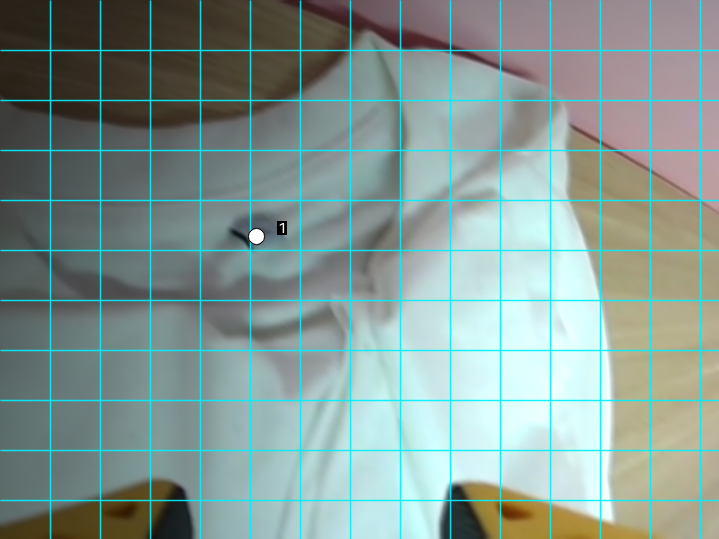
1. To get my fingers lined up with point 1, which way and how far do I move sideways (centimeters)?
1.9cm left
